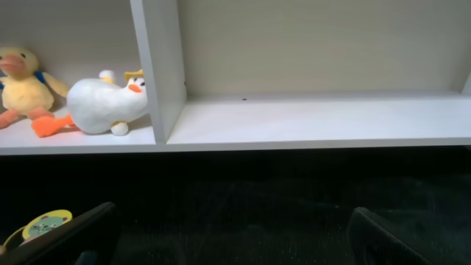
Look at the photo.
how far ahead of the gripper tips is the yellow plush duck at <26, 96> along its axis
Answer in millimeters. Just the number. -> 284
How far does the white plush duck at <105, 106> sit to either side of the jaws? Answer in millimeters. Just the number. Count right as positive. -> -175
gripper has to go left to reach the yellow plush duck at <26, 96>? Return a boolean. -> True
